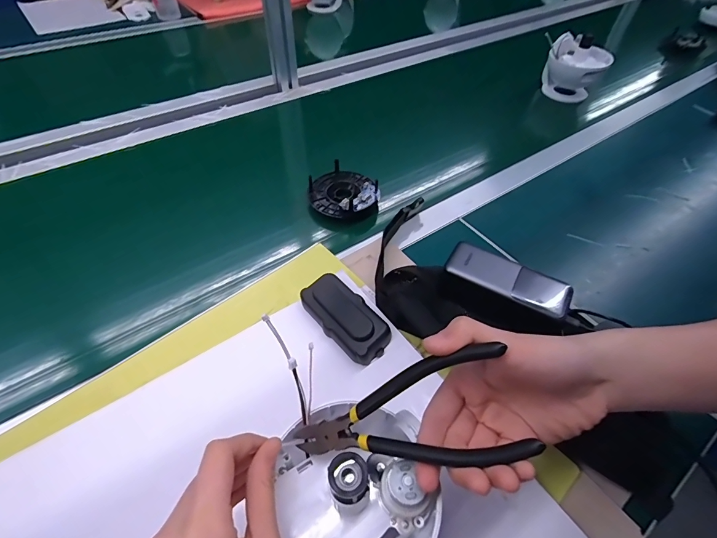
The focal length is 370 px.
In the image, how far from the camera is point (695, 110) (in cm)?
78.4

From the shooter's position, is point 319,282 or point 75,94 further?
point 75,94

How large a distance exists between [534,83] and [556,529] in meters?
0.829

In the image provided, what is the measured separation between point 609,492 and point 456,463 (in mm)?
203

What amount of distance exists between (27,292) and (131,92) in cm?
139.9

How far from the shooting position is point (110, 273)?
0.848 meters

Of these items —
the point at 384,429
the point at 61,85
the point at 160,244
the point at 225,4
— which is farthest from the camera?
the point at 61,85

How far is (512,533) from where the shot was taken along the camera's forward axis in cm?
29.6

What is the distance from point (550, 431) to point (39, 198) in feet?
3.177

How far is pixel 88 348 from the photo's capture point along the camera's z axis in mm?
387

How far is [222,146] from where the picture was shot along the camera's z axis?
0.895 meters

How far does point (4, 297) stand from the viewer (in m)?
0.715

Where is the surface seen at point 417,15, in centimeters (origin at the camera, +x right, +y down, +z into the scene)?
(21.9, -93.7, 135.4)

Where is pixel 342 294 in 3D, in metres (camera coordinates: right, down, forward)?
(-0.017, 0.027, 0.395)

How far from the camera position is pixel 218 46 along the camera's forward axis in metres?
1.352

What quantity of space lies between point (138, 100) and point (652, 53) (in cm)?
205.6

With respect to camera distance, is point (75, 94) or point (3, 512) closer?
point (3, 512)

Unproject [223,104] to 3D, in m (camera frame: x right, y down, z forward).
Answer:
(-0.262, -0.320, 0.712)

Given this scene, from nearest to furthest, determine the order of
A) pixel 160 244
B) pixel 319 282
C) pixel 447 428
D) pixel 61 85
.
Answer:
pixel 447 428, pixel 319 282, pixel 160 244, pixel 61 85

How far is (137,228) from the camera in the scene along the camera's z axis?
0.875 meters

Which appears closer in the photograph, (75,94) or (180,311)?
(180,311)

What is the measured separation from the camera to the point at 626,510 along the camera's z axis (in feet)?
1.010

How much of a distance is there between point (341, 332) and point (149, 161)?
74.3 cm
